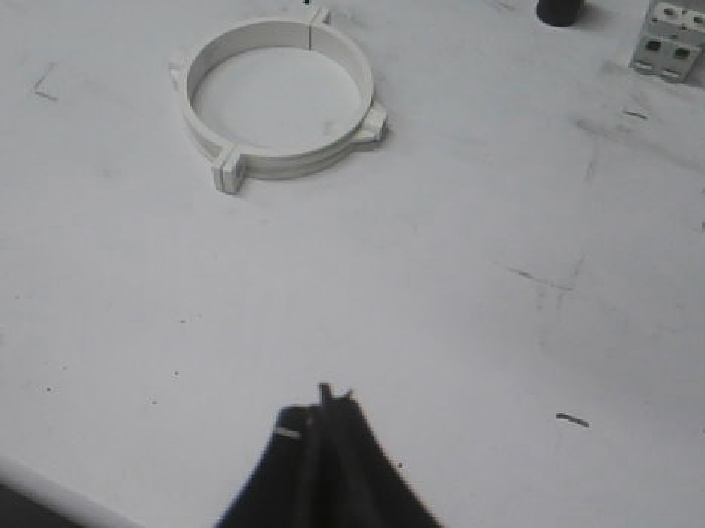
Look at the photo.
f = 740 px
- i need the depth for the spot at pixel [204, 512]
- 13.2 in
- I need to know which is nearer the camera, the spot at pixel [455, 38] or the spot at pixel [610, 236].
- The spot at pixel [610, 236]
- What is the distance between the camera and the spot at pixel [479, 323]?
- 15.5 in
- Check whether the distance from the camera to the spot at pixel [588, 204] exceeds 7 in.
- Yes
